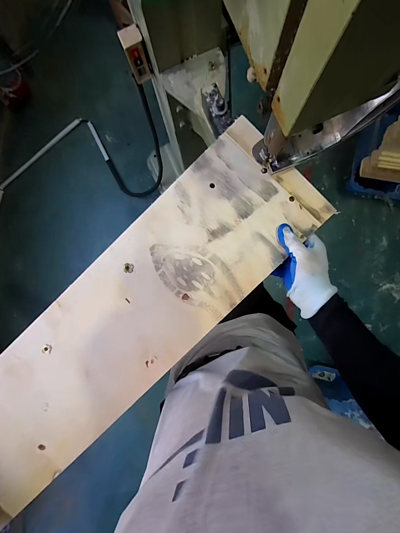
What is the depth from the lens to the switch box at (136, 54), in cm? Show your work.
Opposite edges: (126, 27), (147, 80)
Actual size across the view ≈ 14.6 cm
Size in pixels = sqrt((147 - 126)^2 + (80 - 27)^2) = 57 px
Focal length ≈ 240 px
Distance = focal length * actual size / size in pixels = 240 * 14.6 / 57 = 61.5 cm
